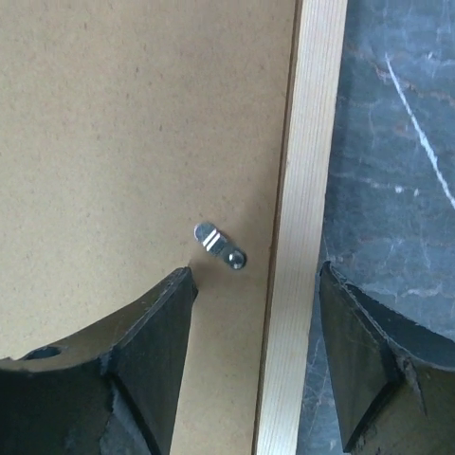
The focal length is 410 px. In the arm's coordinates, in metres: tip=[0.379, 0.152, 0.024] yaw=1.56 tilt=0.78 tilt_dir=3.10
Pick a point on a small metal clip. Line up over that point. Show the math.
Small metal clip: at (218, 245)
Spot straight below the gripper: (254, 269)
Error right in the picture: about -0.014 m
Error up in the picture: about 0.009 m
Picture right, in the arm's axes = (cos(yaw), sin(yaw)) = (cos(1.56), sin(1.56)) = (0.011, 1.000)
Picture up, in the arm's axes = (-sin(yaw), cos(yaw)) = (-1.000, 0.011)
Move = error right * picture right + error up * picture up = -0.014 * (0.011, 1.000) + 0.009 * (-1.000, 0.011) = (-0.009, -0.014) m
Goal = tip + move = (0.379, 0.152) + (-0.009, -0.014) = (0.370, 0.138) m
Distance to move = sqrt((-0.009)^2 + (-0.014)^2) = 0.017 m
Already lined up (within 0.02 m)? 0.017 < 0.02, so yes
